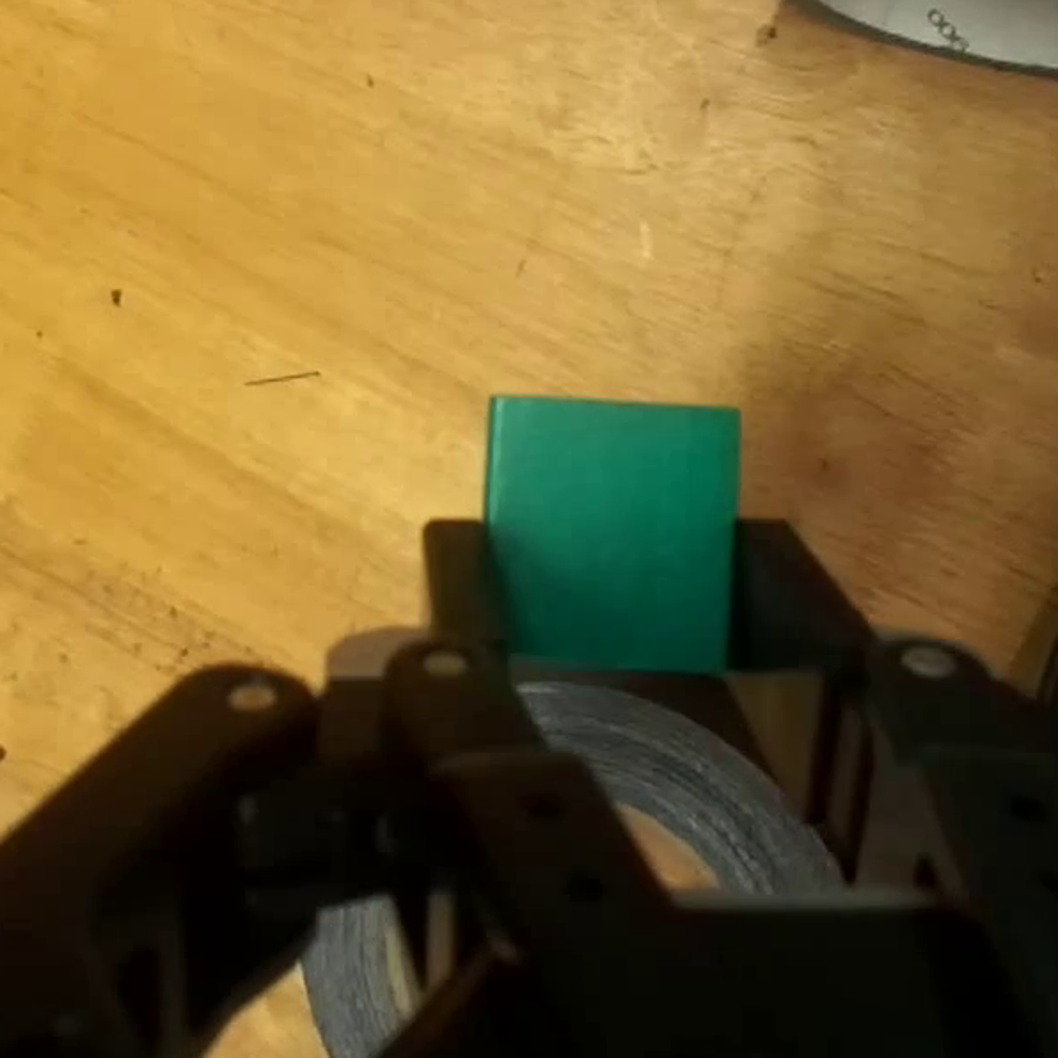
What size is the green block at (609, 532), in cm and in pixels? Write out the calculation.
Actual span ≈ 3.4 cm
Endpoints: (602, 668), (616, 404)
Apparent span = √((616 − 602)² + (668 − 404)²) = 264 px
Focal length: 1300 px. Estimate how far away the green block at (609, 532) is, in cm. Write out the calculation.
Depth = focal length × actual span / apparent span = 1300 × 3.4 / 264 = 16.7 cm
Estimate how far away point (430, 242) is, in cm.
34.5
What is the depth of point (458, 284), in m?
0.343
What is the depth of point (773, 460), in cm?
31.9
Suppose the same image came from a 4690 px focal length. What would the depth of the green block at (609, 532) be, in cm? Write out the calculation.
Depth = focal length × actual span / apparent span = 4690 × 3.4 / 264 = 60.4 cm
